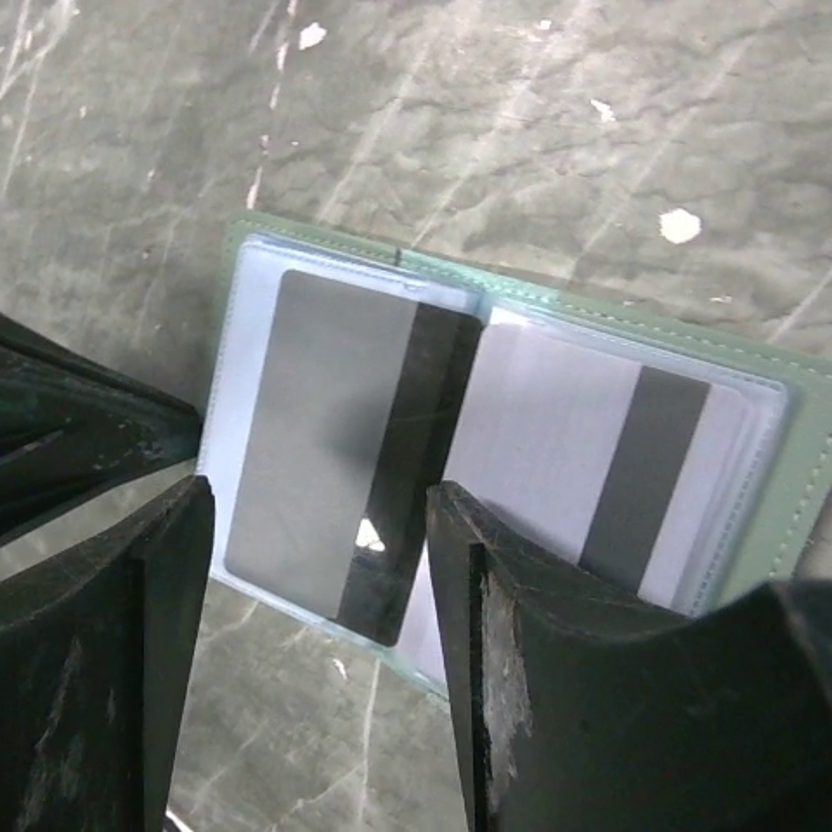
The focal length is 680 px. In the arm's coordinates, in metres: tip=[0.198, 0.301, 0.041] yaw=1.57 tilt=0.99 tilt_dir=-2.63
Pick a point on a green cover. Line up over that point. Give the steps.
Green cover: at (831, 394)
Where the gripper would land: (380, 477)
Offset right in the image: about 0.088 m
Offset up in the image: about 0.022 m
Image right, in the arm's axes = (cos(yaw), sin(yaw)) = (cos(1.57), sin(1.57)) = (0.001, 1.000)
Image up, in the arm's axes = (-sin(yaw), cos(yaw)) = (-1.000, 0.001)
Move = offset right * image right + offset up * image up = 0.088 * (0.001, 1.000) + 0.022 * (-1.000, 0.001) = (-0.022, 0.088) m
Goal = tip + move = (0.198, 0.301) + (-0.022, 0.088) = (0.176, 0.389) m
Length of the move = sqrt((-0.022)^2 + 0.088^2) = 0.091 m
Lined up to begin with (within 0.02 m)? 0.091 >= 0.02, so no
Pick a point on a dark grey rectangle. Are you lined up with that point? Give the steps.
Dark grey rectangle: at (666, 408)
Where the gripper would land: (380, 477)
Offset right in the image: about 0.061 m
Offset up in the image: about 0.019 m
Image right, in the arm's axes = (cos(yaw), sin(yaw)) = (cos(1.57), sin(1.57)) = (0.001, 1.000)
Image up, in the arm's axes = (-sin(yaw), cos(yaw)) = (-1.000, 0.001)
Move = offset right * image right + offset up * image up = 0.061 * (0.001, 1.000) + 0.019 * (-1.000, 0.001) = (-0.019, 0.061) m
Goal = tip + move = (0.198, 0.301) + (-0.019, 0.061) = (0.179, 0.362) m
Length of the move = sqrt((-0.019)^2 + 0.061^2) = 0.064 m
Lined up (within 0.02 m)? 0.064 >= 0.02, so no
